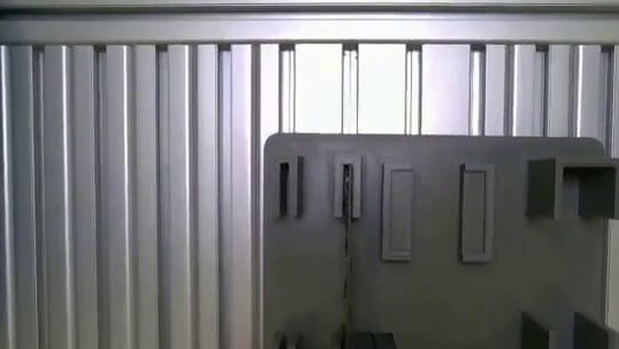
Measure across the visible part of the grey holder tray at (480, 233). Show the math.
Real size ~ 20.9 cm
Edge pixels: (263, 261), (603, 275)
Size in pixels = sqrt((603 - 263)**2 + (275 - 261)**2) = 340 px
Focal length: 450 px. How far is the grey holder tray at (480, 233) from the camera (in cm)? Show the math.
Depth = focal length * real size / size in pixels = 450 * 20.9 / 340 = 27.7 cm
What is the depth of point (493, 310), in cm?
27.7
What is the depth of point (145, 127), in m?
0.29
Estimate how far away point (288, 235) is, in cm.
27.9
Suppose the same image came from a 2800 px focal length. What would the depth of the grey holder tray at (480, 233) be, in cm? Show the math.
Depth = focal length * real size / size in pixels = 2800 * 20.9 / 340 = 172.1 cm
